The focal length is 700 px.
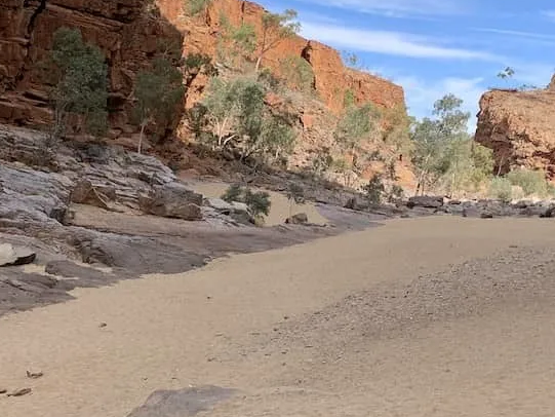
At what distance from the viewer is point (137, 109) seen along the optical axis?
123 feet

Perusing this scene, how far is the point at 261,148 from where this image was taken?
52.3 meters

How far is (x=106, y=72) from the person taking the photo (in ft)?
109

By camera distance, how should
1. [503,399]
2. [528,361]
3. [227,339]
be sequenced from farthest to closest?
[227,339] > [528,361] > [503,399]

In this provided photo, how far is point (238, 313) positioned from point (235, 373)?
3998 millimetres

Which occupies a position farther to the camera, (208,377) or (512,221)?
(512,221)

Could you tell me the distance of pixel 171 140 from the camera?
1684 inches

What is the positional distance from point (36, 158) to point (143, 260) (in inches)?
380

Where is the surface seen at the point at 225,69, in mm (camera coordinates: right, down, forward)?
(-5457, -15017, 75974)

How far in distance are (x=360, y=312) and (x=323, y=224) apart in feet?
68.7

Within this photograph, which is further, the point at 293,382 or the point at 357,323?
the point at 357,323

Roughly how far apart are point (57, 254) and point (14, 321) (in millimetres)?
5955

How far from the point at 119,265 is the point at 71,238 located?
191 cm

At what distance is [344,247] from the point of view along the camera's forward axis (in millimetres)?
23863

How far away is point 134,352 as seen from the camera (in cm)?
1257

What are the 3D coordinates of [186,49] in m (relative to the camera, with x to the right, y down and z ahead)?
(-8.39, -14.90, 66.37)

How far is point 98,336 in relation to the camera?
13.4 meters

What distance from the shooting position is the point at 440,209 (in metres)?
56.2

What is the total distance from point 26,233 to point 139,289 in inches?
207

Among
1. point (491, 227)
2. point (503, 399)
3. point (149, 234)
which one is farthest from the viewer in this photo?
point (491, 227)

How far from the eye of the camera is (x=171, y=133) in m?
42.6

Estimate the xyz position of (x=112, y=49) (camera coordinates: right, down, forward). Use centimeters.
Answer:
(-862, -842, 3780)

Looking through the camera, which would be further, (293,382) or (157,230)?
(157,230)
